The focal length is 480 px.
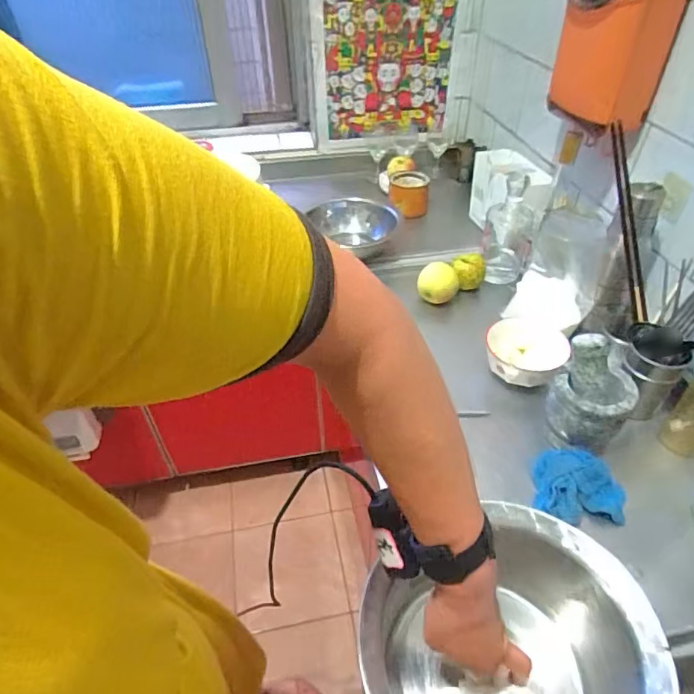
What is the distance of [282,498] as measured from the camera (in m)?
1.42

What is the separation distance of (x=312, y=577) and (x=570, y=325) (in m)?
0.95

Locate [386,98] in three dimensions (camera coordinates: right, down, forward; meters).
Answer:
(0.099, -0.604, 1.239)

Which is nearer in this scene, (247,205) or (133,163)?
(133,163)

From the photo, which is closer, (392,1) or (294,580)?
(392,1)

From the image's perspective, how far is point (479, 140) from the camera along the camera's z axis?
1258 millimetres

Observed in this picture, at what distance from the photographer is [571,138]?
83.2cm

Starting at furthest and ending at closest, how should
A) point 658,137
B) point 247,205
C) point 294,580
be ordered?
point 294,580 > point 658,137 > point 247,205

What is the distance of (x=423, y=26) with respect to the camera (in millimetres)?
1170

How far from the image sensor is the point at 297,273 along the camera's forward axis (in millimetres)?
234

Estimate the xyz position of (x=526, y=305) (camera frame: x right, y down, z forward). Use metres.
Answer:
(0.307, -0.067, 0.831)

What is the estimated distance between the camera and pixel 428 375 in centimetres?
29.6

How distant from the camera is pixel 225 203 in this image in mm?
205

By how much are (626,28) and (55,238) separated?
2.632 ft

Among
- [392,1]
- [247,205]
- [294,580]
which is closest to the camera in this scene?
[247,205]

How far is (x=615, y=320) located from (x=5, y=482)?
2.696 ft

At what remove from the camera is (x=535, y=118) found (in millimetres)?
1074

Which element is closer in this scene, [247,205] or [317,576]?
[247,205]

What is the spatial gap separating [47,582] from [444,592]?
269 mm

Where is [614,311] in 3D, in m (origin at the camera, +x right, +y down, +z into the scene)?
(0.425, -0.054, 0.770)

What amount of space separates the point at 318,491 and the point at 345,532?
145 mm

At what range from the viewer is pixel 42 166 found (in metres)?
0.15

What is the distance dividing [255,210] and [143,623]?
22.7cm
